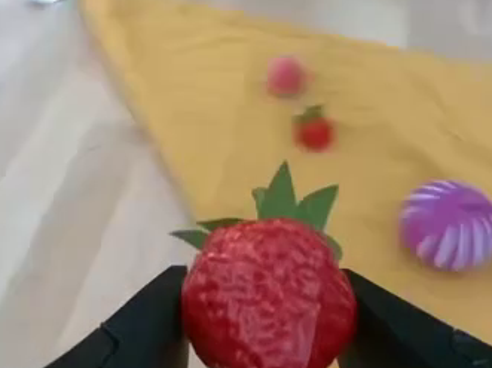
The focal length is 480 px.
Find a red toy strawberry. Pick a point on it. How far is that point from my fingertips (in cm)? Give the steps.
Where the fingertips would meet: at (268, 294), depth ≈ 11.0 cm
Red toy strawberry: at (268, 300), depth ≈ 8.1 cm
Forward = object depth - fingertip depth = 8.1 - 11.0 = -2.9 cm
Right of the fingertips ≈ -0.3 cm
Down from the fingertips ≈ -0.4 cm
Straight-line distance = √(forward² + right² + down²) = √((-2.9)² + (-0.3)² + (-0.4)²) = 2.9 cm
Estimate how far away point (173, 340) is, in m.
0.078
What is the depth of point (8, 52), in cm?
44.8
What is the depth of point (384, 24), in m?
0.438
